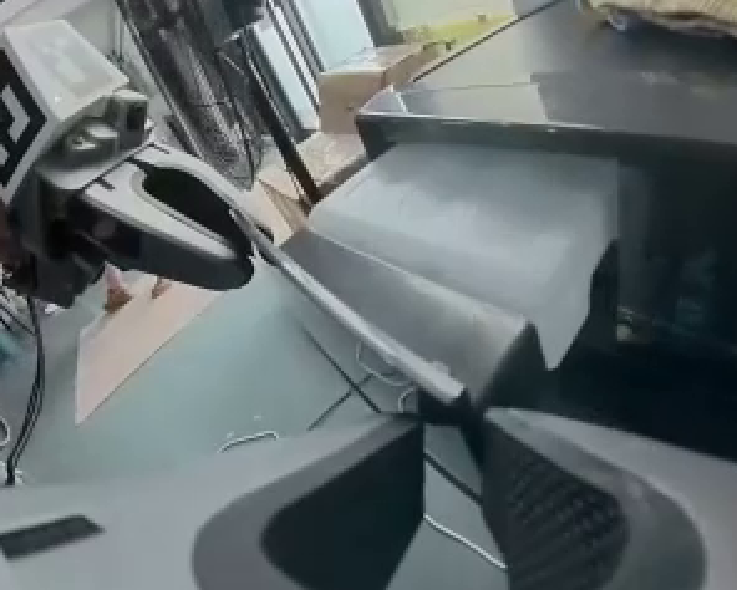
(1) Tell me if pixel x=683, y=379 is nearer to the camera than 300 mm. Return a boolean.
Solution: True
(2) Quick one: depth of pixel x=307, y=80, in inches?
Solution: 90.0 in.
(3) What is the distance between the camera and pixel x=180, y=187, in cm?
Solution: 25.1 cm.
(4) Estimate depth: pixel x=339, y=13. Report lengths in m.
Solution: 1.641 m.
